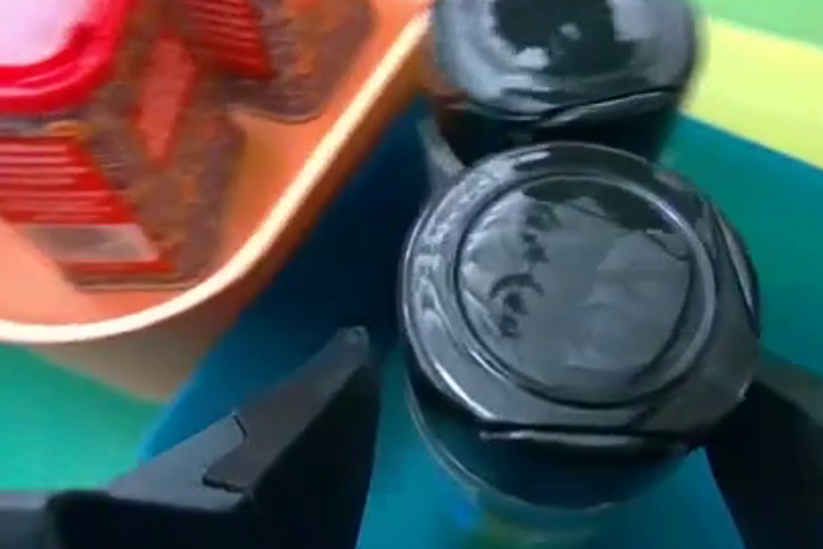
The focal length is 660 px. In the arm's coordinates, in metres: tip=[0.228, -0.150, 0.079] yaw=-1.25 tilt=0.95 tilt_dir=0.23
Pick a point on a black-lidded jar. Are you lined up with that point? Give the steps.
Black-lidded jar: at (574, 312)
Going straight down, the gripper lands at: (534, 362)
Offset right in the picture ≈ -0.003 m
Offset up in the picture ≈ -0.010 m, after correcting for the viewing angle (in raw pixels, the point is above the landing spot)
Picture right, in the arm's axes = (cos(yaw), sin(yaw)) = (cos(-1.25), sin(-1.25)) = (0.315, -0.949)
Picture up, in the arm's axes = (-sin(yaw), cos(yaw)) = (0.949, 0.315)
Move = offset right * picture right + offset up * picture up = -0.003 * (0.315, -0.949) + (-0.010) * (0.949, 0.315) = (-0.010, 0.000) m
New position = tip + move = (0.228, -0.150) + (-0.010, 0.000) = (0.218, -0.150) m
Length of the move = sqrt((-0.010)^2 + 0.000^2) = 0.010 m
Lined up (within 0.02 m)? 0.010 < 0.02, so yes
